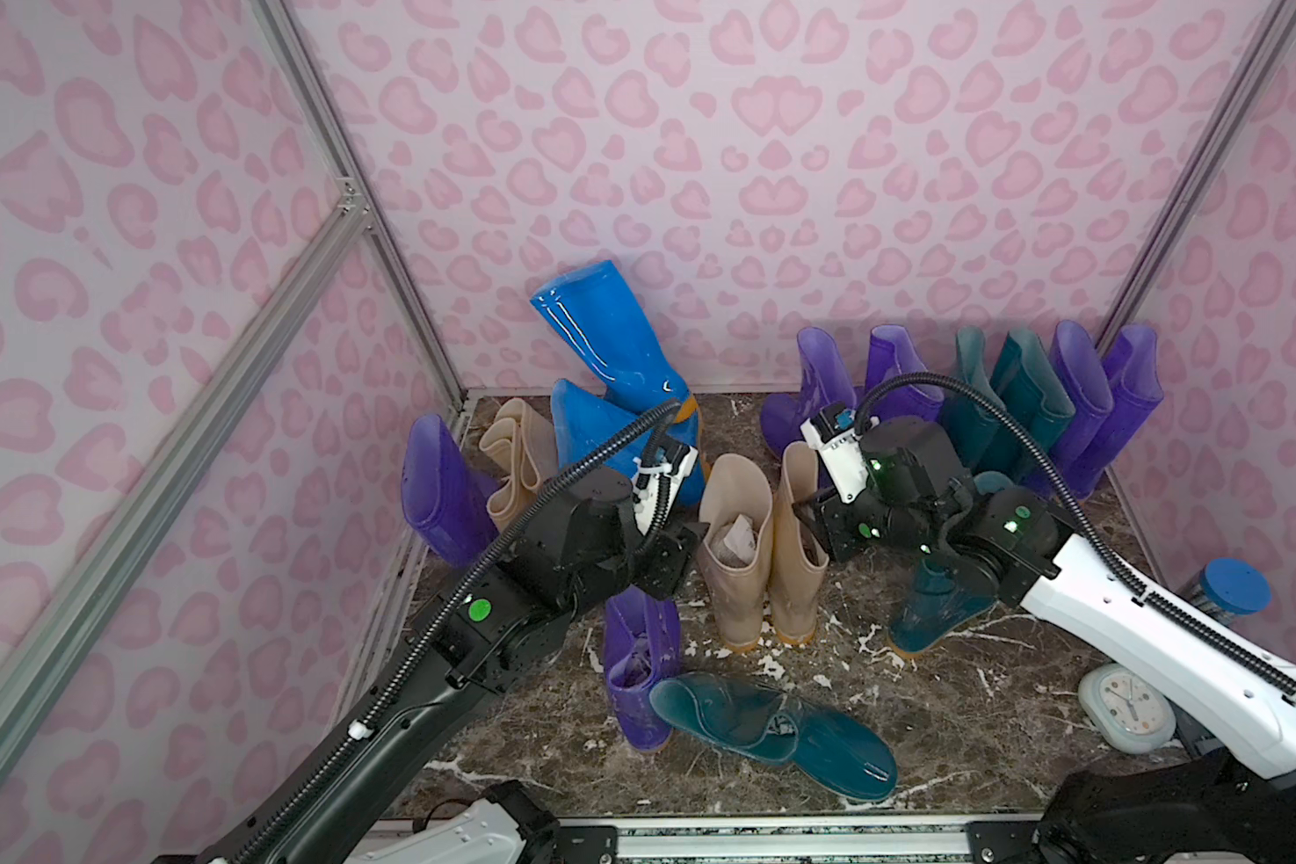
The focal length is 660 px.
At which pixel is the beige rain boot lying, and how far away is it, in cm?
(735, 525), 81.1 cm
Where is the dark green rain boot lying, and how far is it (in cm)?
(836, 751), 77.3 cm
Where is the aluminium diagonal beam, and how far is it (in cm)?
(322, 246), 86.6 cm
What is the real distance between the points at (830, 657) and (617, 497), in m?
0.537
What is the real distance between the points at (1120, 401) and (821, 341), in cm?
39.8
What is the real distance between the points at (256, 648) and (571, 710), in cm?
37.8
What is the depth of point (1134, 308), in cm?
109.7
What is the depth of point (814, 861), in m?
0.762
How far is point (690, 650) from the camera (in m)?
0.916
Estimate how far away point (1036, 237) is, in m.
1.043
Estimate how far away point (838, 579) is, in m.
0.983
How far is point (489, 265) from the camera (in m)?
1.062
